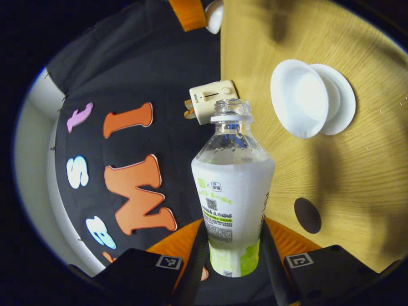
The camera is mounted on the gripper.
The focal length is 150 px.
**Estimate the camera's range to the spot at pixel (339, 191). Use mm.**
The depth of the spot at pixel (339, 191) is 117 mm.

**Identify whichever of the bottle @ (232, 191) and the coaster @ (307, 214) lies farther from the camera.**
Of the bottle @ (232, 191) and the coaster @ (307, 214), the more remote from the camera is the coaster.

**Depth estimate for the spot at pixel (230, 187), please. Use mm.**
The depth of the spot at pixel (230, 187) is 86 mm.

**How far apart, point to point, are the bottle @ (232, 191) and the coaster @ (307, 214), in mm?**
The 3D distance between the bottle @ (232, 191) and the coaster @ (307, 214) comes to 232 mm.

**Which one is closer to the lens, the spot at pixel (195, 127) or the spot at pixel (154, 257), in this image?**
Between the spot at pixel (195, 127) and the spot at pixel (154, 257), the one that comes first in depth is the spot at pixel (154, 257).

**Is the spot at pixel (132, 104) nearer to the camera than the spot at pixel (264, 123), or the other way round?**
Looking at the spot at pixel (264, 123) and the spot at pixel (132, 104), what sits nearer the lens is the spot at pixel (264, 123).

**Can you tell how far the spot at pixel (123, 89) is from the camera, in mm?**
The camera is separated from the spot at pixel (123, 89) by 689 mm.

